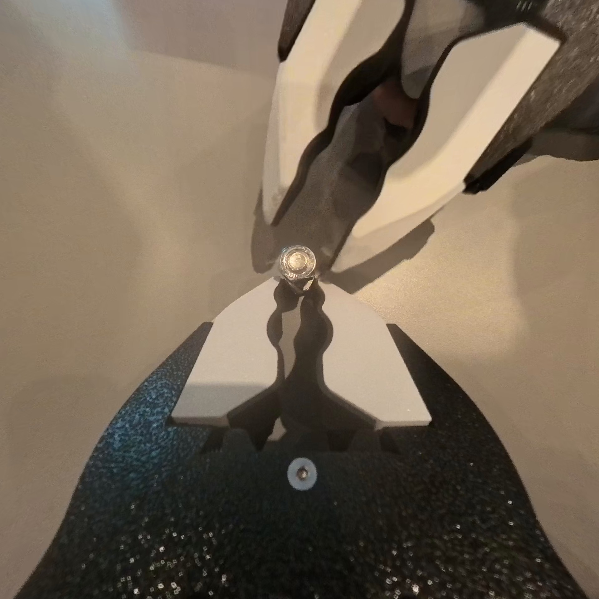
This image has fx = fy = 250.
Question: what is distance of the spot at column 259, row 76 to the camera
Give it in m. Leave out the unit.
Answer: 0.177

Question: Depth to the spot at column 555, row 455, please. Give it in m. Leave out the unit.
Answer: 0.128

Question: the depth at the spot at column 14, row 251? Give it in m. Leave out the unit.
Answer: 0.154

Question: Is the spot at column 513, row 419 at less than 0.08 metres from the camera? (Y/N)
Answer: N

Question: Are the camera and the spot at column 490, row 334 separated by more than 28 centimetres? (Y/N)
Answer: N

